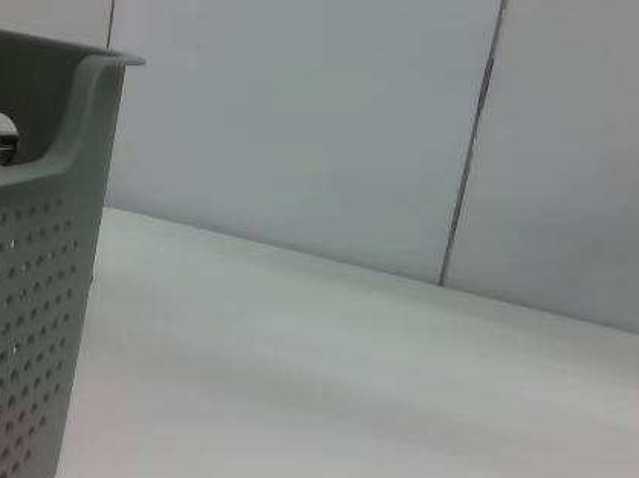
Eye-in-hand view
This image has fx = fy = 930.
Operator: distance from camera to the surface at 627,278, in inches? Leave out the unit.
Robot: 34.3
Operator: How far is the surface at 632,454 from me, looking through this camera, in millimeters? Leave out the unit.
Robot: 582
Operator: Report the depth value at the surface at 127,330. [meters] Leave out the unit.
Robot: 0.628
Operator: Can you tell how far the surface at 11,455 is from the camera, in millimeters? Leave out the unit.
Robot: 346
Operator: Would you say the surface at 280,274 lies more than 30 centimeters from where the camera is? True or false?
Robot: true
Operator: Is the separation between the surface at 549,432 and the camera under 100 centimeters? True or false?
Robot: true
